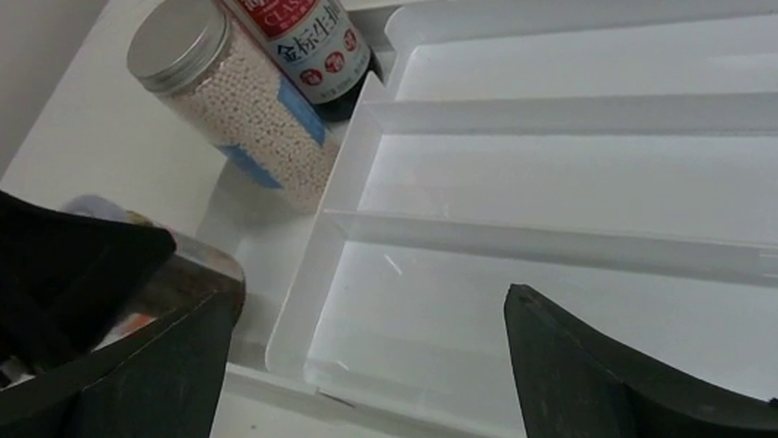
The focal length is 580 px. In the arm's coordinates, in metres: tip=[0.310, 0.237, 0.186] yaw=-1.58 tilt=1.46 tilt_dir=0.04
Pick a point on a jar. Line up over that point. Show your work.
Jar: at (189, 56)
Spot straight below the gripper: (528, 433)
Gap right in the picture ≈ -0.102 m
Gap up in the picture ≈ 0.157 m
Picture right, in the arm's axes = (cos(yaw), sin(yaw)) = (cos(-1.58), sin(-1.58)) = (-0.009, -1.000)
Picture up, in the arm's axes = (-sin(yaw), cos(yaw)) = (1.000, -0.009)
Move = gap right × picture right + gap up × picture up = -0.102 × (-0.009, -1.000) + 0.157 × (1.000, -0.009) = (0.158, 0.101) m
New position = tip + move = (0.310, 0.237) + (0.158, 0.101) = (0.468, 0.338) m
Length of the move = √(0.158² + 0.101²) = 0.188 m
Lined up before the move (within 0.02 m)? 0.188 ≥ 0.02, so no
